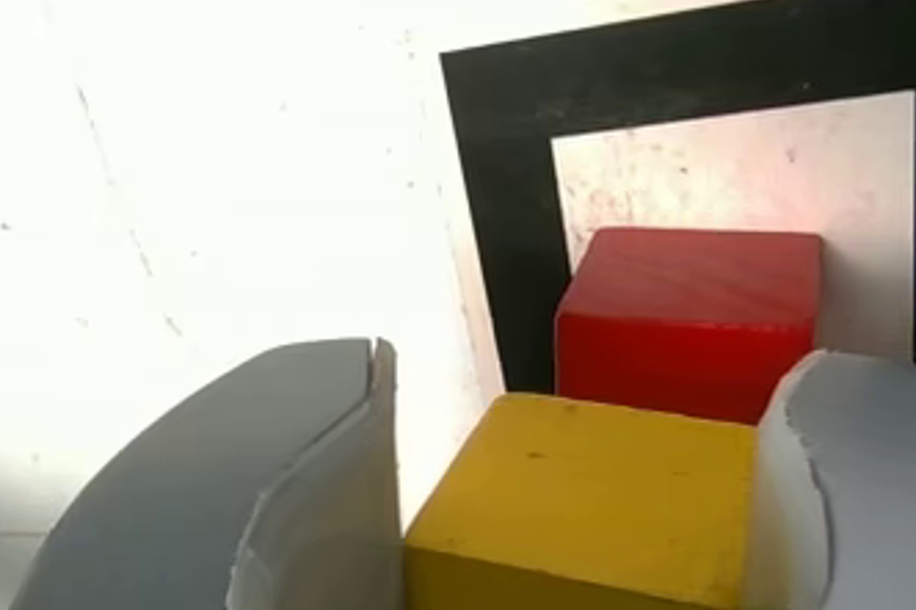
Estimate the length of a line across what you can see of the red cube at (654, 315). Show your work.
Real size ≈ 3.9 cm
Opposite edges: (560, 305), (813, 333)
Size in the image = √((813 - 560)² + (333 - 305)²) = 255 px
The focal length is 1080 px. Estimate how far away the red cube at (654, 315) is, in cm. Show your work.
Distance = focal length · real size / size in the image = 1080 · 3.9 / 255 = 16.5 cm
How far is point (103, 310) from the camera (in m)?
0.255
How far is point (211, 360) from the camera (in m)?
0.252
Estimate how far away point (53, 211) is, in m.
0.244
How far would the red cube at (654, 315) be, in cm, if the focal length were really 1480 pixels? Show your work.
Distance = focal length · real size / size in the image = 1480 · 3.9 / 255 = 22.6 cm
